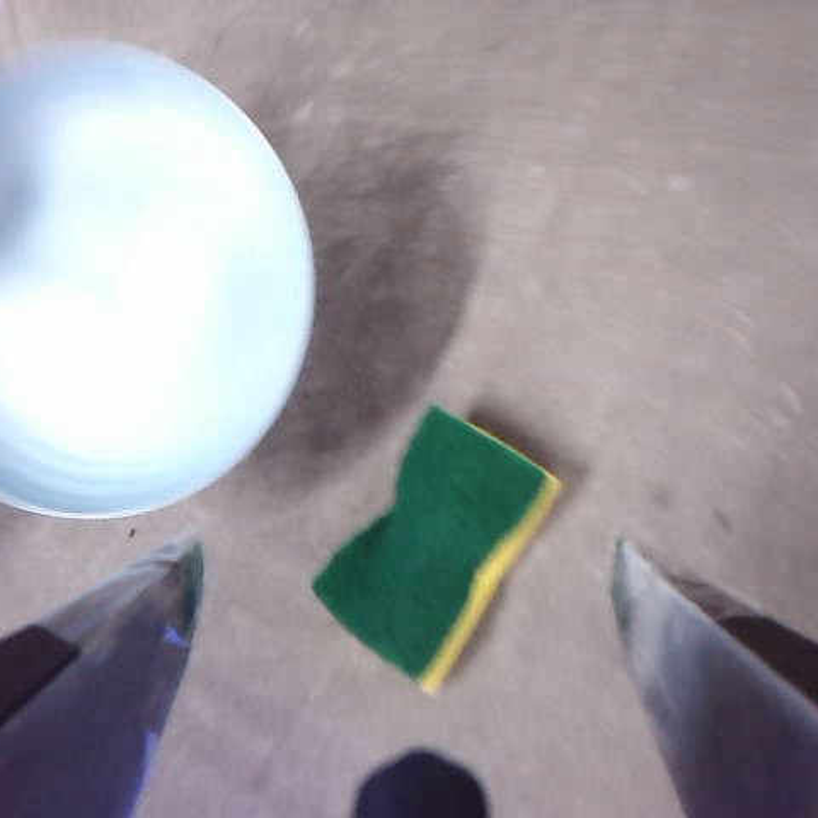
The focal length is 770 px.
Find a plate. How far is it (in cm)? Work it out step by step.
Pixel: (108, 282)
Edges: (69, 45), (123, 516)
Apparent size = sqrt((123 - 69)^2 + (516 - 45)^2) = 474 px
True size: about 17.9 cm
Distance from the camera = focal length * true size / apparent size = 770 * 17.9 / 474 = 29.1 cm
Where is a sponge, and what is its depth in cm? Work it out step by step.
Pixel: (437, 542)
Edges: (368, 646), (504, 442)
Apparent size = sqrt((504 - 368)^2 + (646 - 442)^2) = 245 px
True size: about 10.0 cm
Distance from the camera = focal length * true size / apparent size = 770 * 10.0 / 245 = 31.4 cm
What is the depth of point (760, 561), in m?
0.292
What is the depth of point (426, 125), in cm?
44.9
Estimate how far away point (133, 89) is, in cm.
30.0
